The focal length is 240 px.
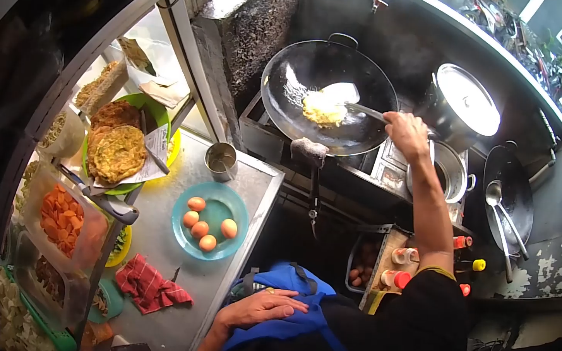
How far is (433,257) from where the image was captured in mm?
338

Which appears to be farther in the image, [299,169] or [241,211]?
[299,169]

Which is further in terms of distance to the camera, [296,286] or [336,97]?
[336,97]

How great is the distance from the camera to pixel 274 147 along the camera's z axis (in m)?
0.84

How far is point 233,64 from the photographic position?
63.3 cm

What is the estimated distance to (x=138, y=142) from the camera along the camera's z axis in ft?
1.29

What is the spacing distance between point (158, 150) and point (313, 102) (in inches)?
24.12

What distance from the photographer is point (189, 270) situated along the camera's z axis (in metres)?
0.63

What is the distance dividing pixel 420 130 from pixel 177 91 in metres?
0.49

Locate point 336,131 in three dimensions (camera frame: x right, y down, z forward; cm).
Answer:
(19.2, -15.0, 80.0)

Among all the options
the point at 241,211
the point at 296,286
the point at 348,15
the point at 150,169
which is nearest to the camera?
the point at 150,169

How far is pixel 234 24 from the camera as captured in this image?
20.42 inches

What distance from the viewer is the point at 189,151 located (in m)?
0.72

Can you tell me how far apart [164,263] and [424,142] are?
73.6 centimetres

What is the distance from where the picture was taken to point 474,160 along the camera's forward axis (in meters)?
0.81

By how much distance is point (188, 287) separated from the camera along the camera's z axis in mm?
607

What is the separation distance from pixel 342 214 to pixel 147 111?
1.28m

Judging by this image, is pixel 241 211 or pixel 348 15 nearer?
pixel 241 211

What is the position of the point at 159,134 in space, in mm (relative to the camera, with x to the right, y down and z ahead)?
(-225, -73, 394)

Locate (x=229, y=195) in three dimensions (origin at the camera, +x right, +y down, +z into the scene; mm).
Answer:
(-146, 57, 667)

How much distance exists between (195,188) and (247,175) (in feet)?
0.54

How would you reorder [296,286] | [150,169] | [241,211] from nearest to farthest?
[150,169]
[296,286]
[241,211]

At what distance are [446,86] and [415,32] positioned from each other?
220mm
